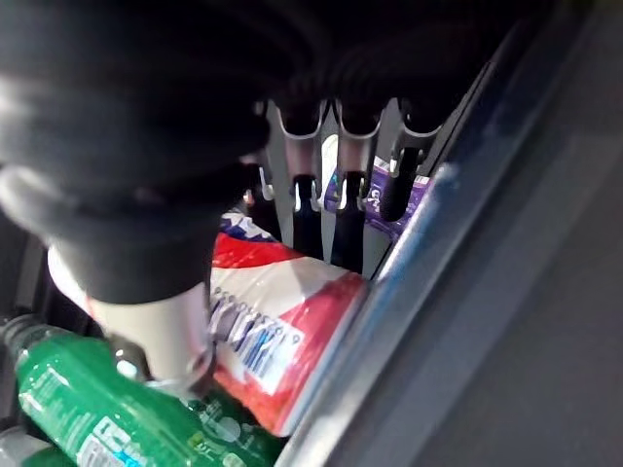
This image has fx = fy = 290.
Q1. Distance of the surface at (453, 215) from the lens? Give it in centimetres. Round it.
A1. It's roughly 7 cm from the lens.

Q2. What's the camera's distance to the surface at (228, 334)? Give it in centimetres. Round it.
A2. Maybe 10 cm.

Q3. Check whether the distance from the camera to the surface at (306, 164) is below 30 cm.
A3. Yes

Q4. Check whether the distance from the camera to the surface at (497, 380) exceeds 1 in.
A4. Yes

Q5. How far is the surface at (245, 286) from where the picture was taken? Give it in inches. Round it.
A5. It's about 4 in away.

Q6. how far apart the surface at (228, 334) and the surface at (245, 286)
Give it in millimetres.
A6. I'd say 17 mm.

